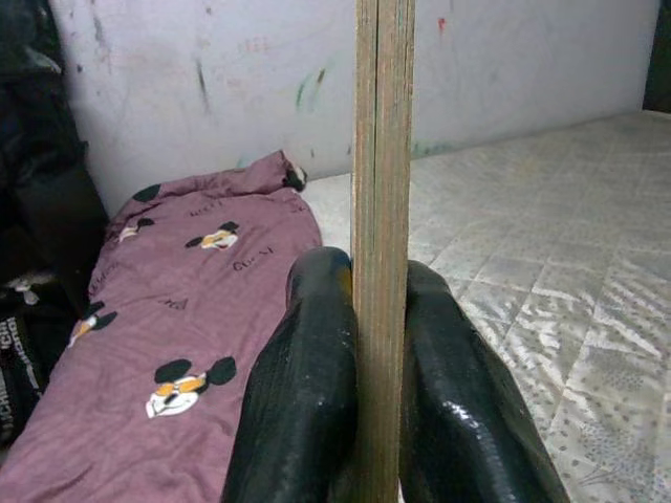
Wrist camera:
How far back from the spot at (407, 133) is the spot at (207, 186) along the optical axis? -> about 46.7 inches
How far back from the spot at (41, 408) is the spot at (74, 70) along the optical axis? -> about 20.0 inches
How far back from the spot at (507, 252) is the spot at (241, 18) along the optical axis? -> about 13.7 inches
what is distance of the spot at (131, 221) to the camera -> about 46.6 inches
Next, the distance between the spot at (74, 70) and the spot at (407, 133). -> about 54.1 inches
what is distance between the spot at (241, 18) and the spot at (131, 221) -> about 25.1 inches
